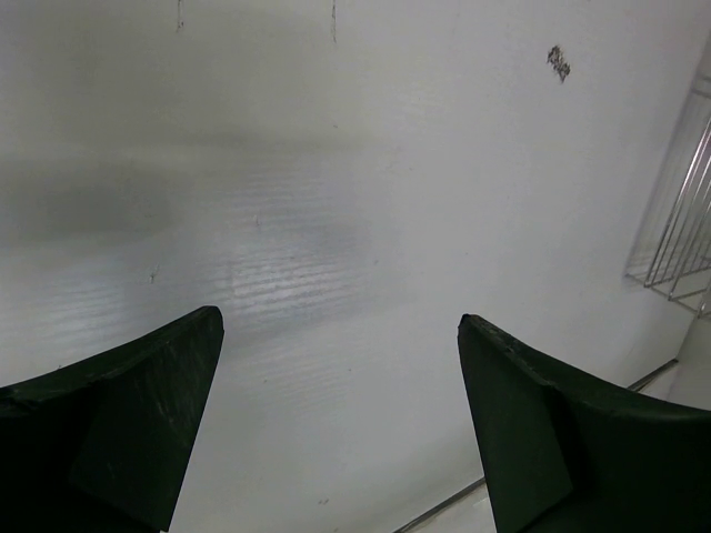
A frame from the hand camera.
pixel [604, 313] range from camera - 47.6 cm
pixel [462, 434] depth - 38.6 cm
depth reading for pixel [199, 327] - 12.9 cm
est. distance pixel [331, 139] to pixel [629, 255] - 39.9 cm
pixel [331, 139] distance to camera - 20.6 cm
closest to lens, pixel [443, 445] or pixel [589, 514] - pixel [589, 514]
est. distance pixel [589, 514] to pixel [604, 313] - 47.1 cm
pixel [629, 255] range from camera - 46.1 cm
